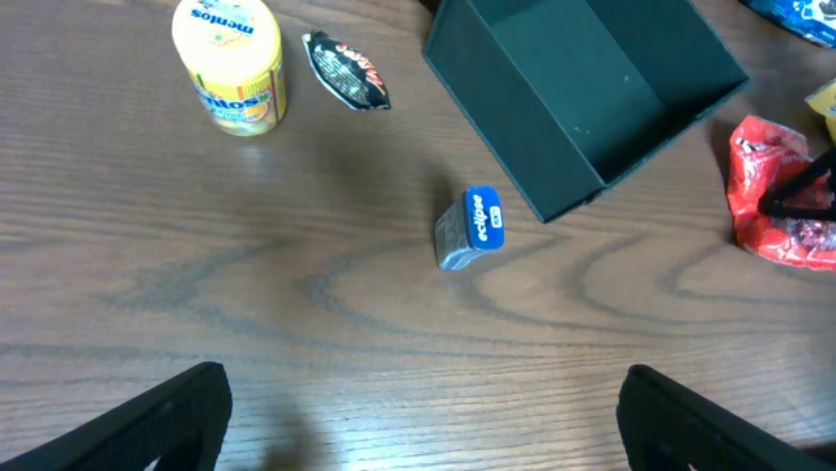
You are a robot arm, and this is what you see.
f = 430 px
- A stop to keep the black snack packet at 344,69 from being shoved away by the gripper should go on which side of the black snack packet at 344,69, left or right, in the camera's view?
- left
- If the photo were rotated 360 degrees, which side would the lid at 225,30 end up on, left or right?
- left
